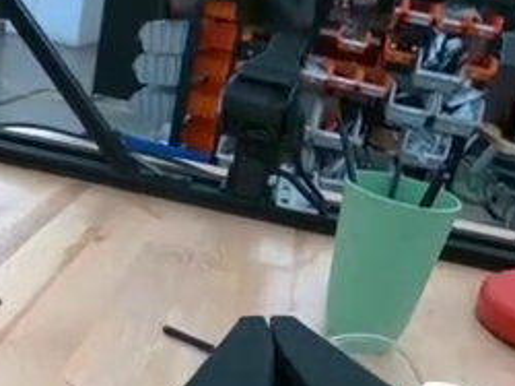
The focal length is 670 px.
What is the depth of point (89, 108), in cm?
74.5
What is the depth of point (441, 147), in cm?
221.3
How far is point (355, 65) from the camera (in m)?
2.27
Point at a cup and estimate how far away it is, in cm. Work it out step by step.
Pixel: (392, 234)
Edges: (334, 243), (425, 283)
Apparent span = √((425 - 334)² + (283 - 243)²) = 99 px
True span ≈ 7.2 cm
Distance from the camera = focal length · true span / apparent span = 670 · 7.2 / 99 = 48.7 cm
